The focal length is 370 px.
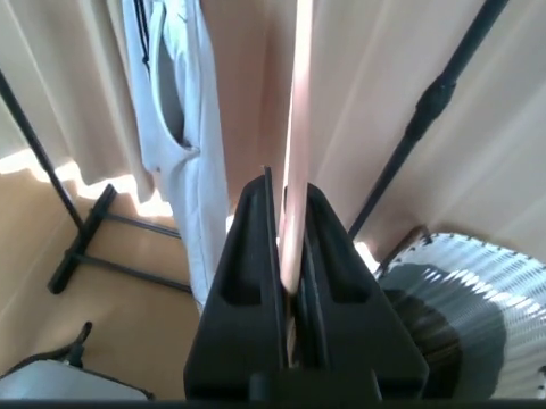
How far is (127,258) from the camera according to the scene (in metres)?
1.097

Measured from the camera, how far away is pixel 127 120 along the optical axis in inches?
35.79

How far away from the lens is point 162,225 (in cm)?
115.1

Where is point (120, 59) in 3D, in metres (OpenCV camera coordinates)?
(-0.311, -0.296, 0.730)

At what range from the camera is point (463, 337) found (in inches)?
39.06

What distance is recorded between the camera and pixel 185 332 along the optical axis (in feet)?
3.320

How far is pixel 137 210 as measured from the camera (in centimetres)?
115.9

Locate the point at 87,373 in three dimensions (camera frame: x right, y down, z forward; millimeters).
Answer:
(-380, 346, 725)

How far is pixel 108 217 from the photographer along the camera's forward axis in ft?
3.761

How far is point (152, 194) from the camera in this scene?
3.901 ft

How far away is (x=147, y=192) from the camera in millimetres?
1157

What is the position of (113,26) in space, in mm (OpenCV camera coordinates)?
(-292, -326, 654)
